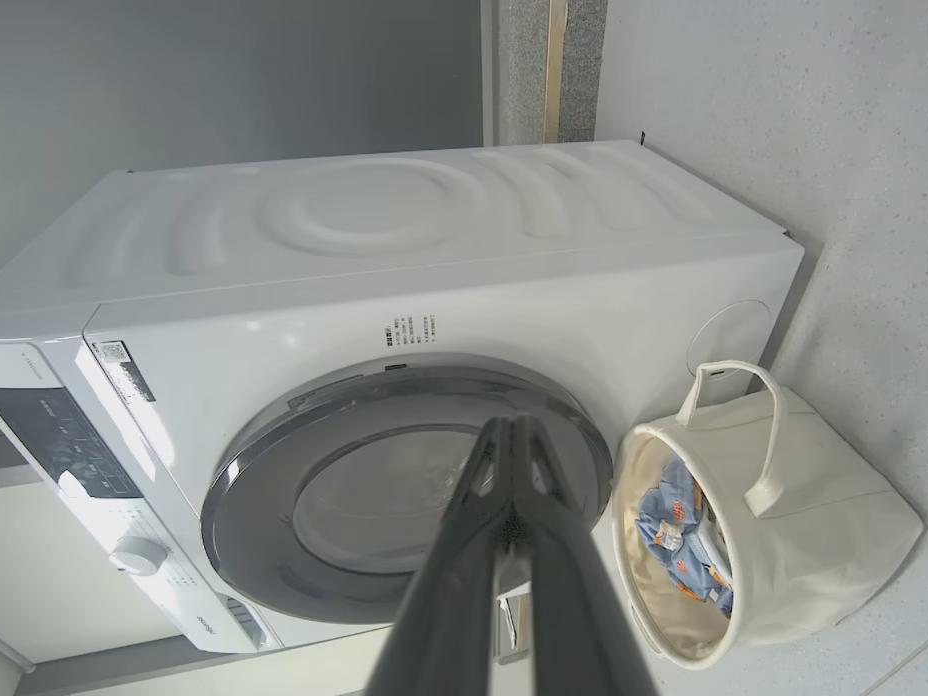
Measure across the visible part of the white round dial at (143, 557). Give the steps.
True size ≈ 4.9 cm
Endpoints: (114, 549), (161, 563)
Apparent size = √((161 - 114)² + (563 - 549)²) = 49 px
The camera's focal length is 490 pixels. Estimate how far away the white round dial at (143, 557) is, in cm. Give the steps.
Distance = focal length · true size / apparent size = 490 · 4.9 / 49 = 49.0 cm
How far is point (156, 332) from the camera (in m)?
0.37
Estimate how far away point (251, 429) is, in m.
0.43
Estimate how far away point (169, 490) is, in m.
0.48
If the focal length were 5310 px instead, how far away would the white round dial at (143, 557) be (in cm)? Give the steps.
Distance = focal length · true size / apparent size = 5310 · 4.9 / 49 = 531.0 cm
